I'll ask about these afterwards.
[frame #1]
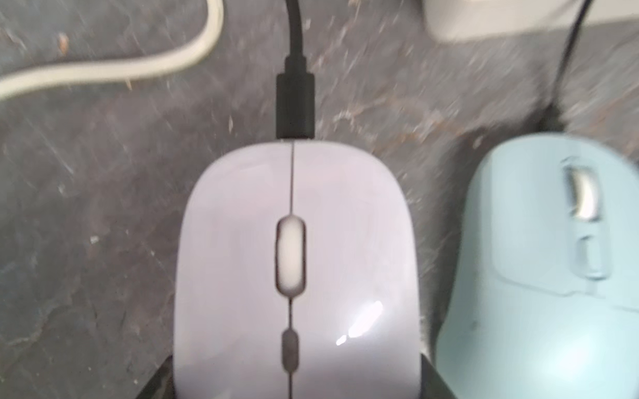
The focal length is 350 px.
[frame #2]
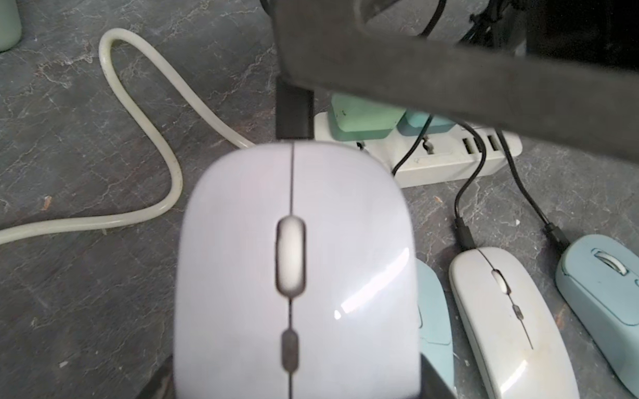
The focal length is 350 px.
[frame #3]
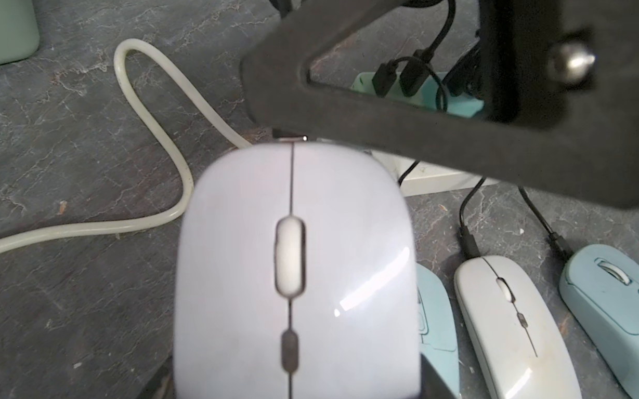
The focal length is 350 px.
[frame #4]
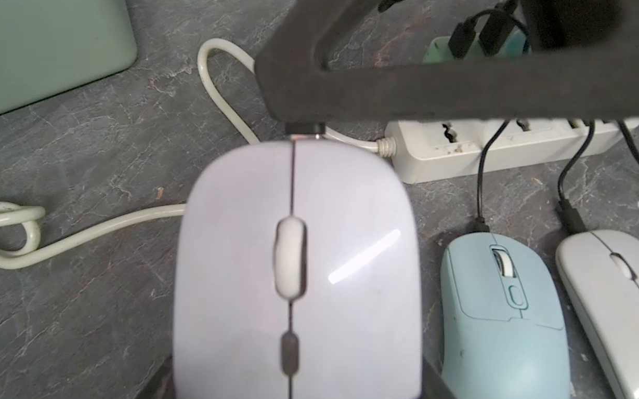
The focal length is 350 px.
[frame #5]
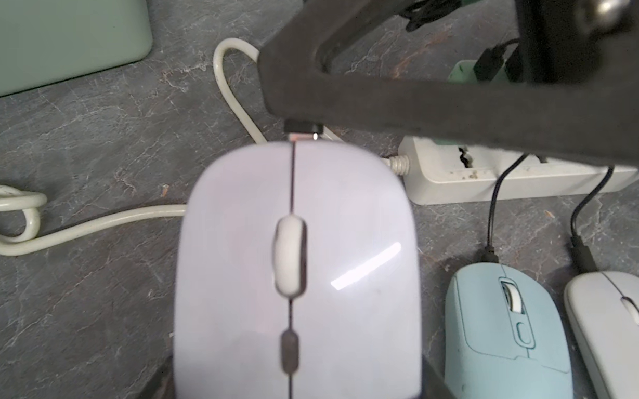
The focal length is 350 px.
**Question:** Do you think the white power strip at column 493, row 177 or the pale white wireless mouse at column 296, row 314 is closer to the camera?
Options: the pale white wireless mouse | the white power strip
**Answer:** the pale white wireless mouse

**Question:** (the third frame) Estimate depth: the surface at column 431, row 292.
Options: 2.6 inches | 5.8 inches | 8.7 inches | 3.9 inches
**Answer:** 8.7 inches

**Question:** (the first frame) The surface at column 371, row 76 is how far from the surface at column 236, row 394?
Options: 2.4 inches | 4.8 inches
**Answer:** 4.8 inches

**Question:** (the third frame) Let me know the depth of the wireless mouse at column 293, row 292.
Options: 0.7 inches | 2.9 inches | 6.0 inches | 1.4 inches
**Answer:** 2.9 inches

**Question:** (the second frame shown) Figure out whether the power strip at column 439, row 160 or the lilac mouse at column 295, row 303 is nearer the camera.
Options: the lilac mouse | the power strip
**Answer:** the lilac mouse

